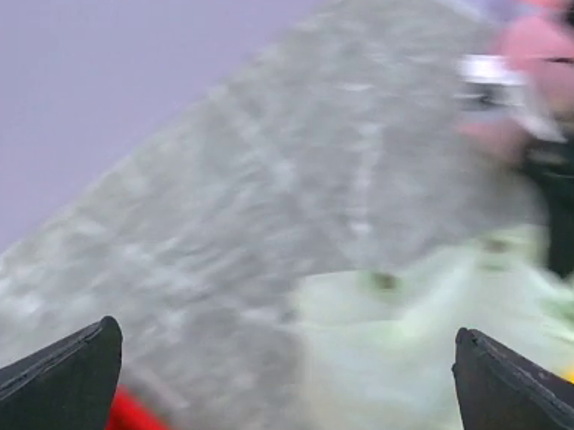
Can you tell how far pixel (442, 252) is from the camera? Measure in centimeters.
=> 60.8 cm
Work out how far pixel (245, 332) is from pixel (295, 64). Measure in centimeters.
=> 36.5 cm
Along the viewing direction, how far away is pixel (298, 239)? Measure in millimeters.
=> 622 mm
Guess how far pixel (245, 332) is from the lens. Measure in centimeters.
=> 56.8 cm
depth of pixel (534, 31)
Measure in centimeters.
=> 61.8 cm
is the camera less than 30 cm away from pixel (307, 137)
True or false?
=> false
